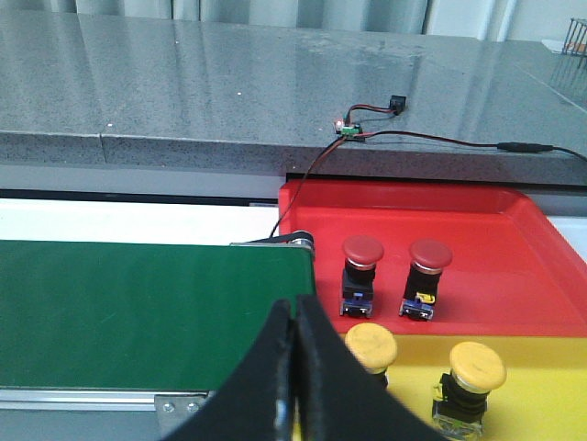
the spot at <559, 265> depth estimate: 507 mm
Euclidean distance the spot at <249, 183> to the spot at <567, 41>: 867 mm
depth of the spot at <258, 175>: 582 mm
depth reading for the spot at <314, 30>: 1032 mm
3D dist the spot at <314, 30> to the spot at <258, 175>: 586 mm
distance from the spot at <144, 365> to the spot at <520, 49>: 1033 mm
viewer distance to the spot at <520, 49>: 1007 mm
